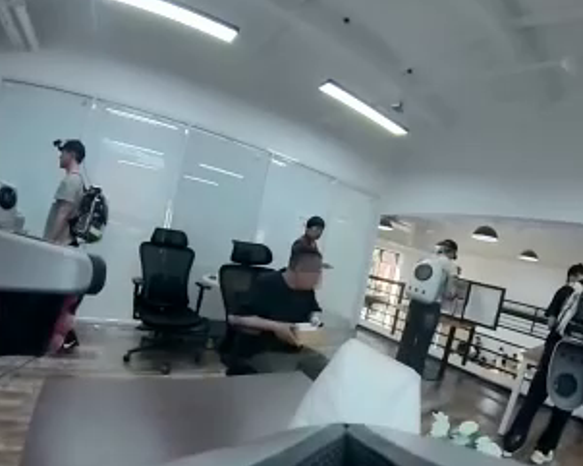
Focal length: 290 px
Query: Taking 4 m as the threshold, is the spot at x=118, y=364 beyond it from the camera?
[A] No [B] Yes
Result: A
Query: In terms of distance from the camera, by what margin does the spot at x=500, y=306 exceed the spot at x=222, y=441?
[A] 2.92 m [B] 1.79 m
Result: B
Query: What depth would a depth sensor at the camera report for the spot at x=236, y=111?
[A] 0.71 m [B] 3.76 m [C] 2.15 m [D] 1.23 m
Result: B
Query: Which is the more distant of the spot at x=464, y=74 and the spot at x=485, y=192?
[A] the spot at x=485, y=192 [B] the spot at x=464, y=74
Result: A
